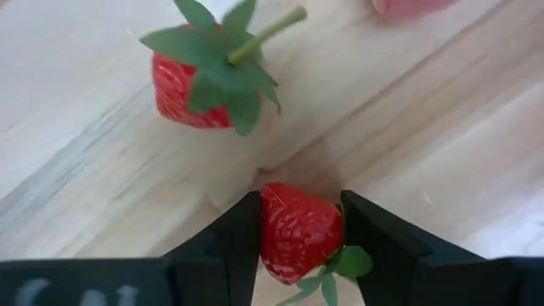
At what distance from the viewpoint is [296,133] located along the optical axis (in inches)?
4.07

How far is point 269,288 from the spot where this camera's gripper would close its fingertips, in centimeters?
4.3

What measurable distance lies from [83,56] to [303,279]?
0.108 m

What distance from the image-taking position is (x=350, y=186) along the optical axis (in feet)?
0.361

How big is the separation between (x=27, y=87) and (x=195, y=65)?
2.93 inches

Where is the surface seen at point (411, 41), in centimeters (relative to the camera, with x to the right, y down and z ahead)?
(4.8, -4.0, 9.6)

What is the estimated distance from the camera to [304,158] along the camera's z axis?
0.106 meters

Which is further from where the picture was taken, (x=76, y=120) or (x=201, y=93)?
(x=76, y=120)

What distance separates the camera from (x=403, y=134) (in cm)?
10.5

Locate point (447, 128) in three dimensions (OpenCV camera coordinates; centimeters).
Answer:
(6.6, -1.0, 10.5)

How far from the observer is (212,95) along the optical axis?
6.9 cm

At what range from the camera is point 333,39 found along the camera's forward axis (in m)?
0.095

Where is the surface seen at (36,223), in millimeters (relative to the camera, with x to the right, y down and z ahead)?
(-96, 27, 110)

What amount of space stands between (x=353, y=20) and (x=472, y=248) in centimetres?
10.9

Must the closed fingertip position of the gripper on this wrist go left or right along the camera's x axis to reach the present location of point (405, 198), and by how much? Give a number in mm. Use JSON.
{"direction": "right", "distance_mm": 43}

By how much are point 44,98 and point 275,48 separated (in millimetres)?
84

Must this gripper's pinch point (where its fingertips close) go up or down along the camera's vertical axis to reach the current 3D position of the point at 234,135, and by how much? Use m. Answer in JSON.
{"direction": "up", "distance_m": 0.027}

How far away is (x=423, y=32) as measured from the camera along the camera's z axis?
0.095m

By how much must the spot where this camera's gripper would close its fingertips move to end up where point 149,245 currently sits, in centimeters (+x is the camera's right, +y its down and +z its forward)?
(-6.2, 1.8, 0.4)

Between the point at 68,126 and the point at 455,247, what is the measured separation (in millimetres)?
126

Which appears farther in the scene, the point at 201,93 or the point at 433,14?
the point at 433,14

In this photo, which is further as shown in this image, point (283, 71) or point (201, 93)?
point (283, 71)

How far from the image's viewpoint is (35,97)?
0.097 m

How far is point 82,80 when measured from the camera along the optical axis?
9.6 cm

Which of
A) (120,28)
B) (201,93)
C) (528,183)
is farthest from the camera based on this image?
(528,183)

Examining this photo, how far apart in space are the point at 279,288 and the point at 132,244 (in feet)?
0.215

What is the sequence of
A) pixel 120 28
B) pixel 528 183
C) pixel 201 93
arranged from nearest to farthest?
pixel 201 93, pixel 120 28, pixel 528 183
